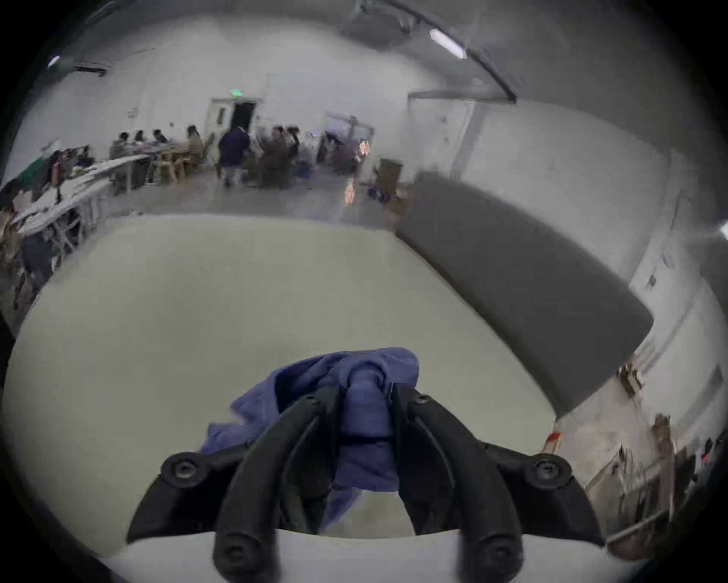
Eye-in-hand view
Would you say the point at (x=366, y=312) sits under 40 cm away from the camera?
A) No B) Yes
A)
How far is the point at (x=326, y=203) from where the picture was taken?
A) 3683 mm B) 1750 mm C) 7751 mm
A)
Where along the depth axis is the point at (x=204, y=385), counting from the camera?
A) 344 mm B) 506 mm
A)
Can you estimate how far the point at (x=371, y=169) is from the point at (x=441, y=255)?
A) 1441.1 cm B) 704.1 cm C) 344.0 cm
B)
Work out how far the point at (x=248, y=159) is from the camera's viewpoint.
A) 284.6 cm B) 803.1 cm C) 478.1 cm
A)
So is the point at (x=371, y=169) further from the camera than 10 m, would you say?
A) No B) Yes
A)
